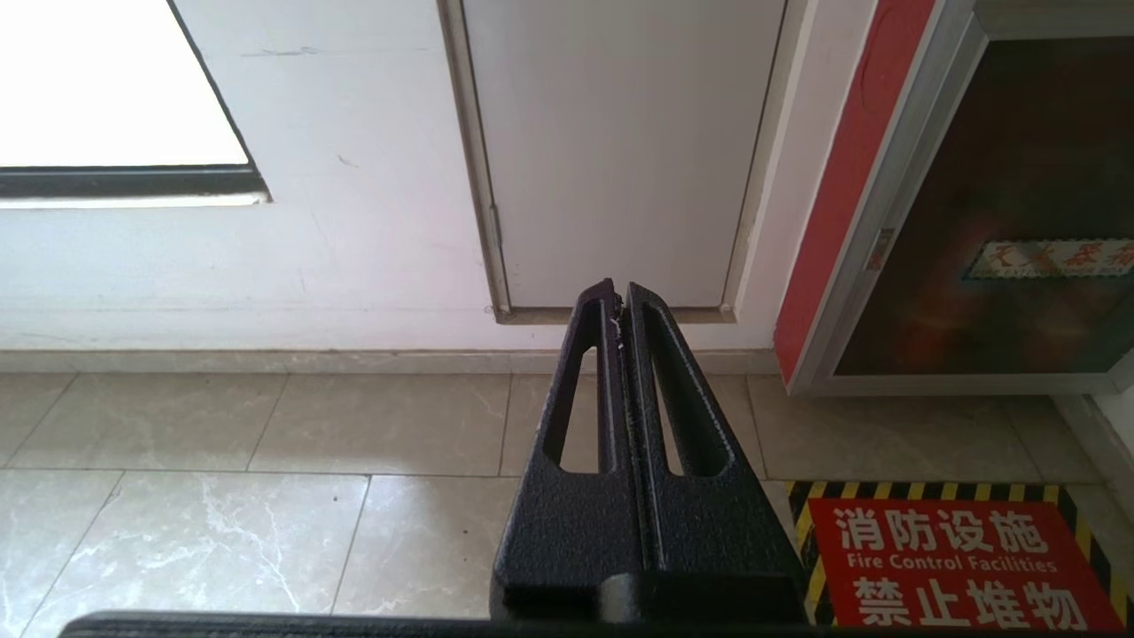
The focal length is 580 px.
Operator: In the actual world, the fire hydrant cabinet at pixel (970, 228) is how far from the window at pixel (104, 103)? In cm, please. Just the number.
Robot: 154.5
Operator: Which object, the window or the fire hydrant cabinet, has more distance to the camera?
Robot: window
